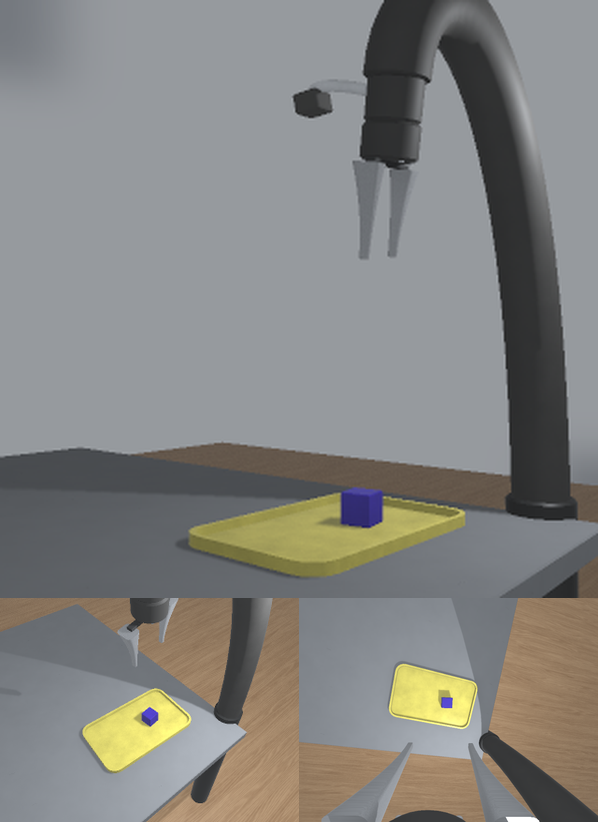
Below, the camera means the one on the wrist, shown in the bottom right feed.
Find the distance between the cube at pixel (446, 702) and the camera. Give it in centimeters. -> 45.2 centimeters
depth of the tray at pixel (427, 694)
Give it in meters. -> 0.475 meters
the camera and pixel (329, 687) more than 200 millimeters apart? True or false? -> true
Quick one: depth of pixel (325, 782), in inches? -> 43.8 inches
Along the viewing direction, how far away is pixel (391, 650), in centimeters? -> 44.0 centimeters
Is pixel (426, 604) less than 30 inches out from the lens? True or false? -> true
